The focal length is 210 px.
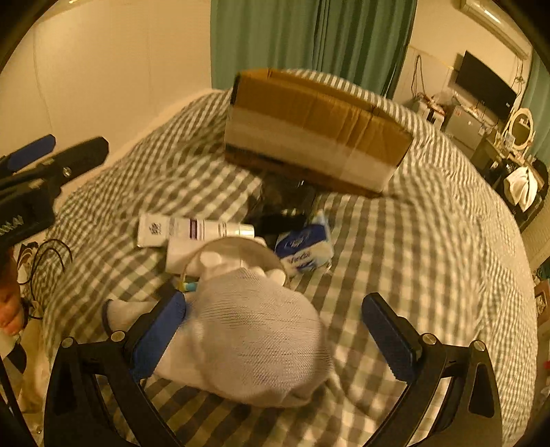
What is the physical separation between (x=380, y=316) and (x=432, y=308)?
82 mm

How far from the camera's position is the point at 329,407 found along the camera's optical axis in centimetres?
8.5

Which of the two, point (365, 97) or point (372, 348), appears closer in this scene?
point (372, 348)

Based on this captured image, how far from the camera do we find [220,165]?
243mm

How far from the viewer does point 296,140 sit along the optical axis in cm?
22.0

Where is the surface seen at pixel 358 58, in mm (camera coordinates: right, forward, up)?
(849, 1498, 1742)

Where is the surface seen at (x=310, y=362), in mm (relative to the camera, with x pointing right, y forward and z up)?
(17, 87, -64)

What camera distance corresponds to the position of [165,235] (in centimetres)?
17.4

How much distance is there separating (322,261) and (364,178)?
0.456 feet

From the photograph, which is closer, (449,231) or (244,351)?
(244,351)

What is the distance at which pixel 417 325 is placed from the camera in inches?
4.37

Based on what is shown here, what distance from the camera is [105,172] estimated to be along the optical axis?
0.366m

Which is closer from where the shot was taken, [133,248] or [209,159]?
[133,248]

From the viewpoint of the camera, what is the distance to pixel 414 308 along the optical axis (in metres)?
0.120

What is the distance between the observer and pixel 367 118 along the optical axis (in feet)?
0.613

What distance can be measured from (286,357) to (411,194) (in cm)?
24.5

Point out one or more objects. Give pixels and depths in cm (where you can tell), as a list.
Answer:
- white mesh sock (254,336)
- white tube (192,229): 18.5 cm
- open cardboard box (316,130): 20.8 cm

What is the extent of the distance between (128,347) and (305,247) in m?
0.141
